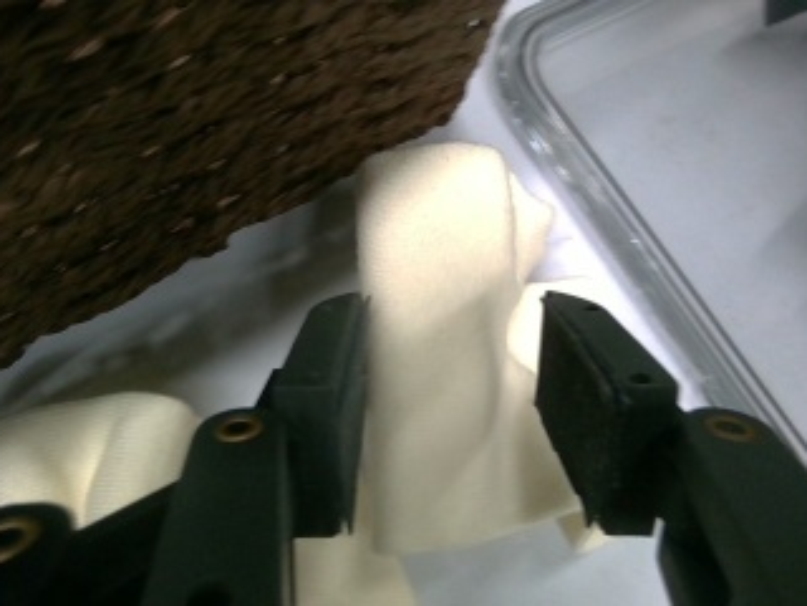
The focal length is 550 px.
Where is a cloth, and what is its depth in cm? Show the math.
Location: (462, 465)
Edge pixels: (439, 145), (477, 542)
Size in the image = √((477 − 439)² + (542 − 145)²) = 399 px
True size ≈ 8.1 cm
Depth = focal length × true size / size in the image = 550 × 8.1 / 399 = 11.2 cm
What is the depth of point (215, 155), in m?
0.11
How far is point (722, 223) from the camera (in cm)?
17.4
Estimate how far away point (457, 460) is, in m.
0.11
